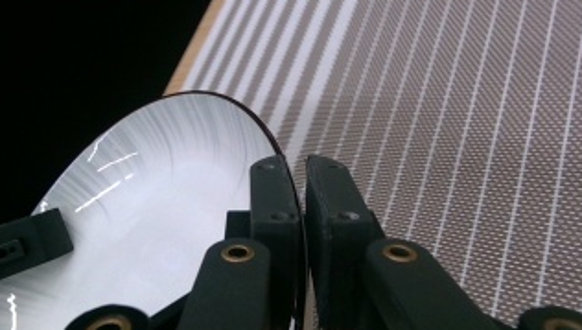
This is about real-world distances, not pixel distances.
| Euclidean the spot at (221,203)–the spot at (581,183) | 14 cm |
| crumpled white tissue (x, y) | no crumpled white tissue in this image |
| nearest pick (the spot at (328,39), the spot at (301,277)) | the spot at (301,277) |
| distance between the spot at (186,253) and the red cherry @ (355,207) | not found |
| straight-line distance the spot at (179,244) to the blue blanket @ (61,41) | blue blanket not found |
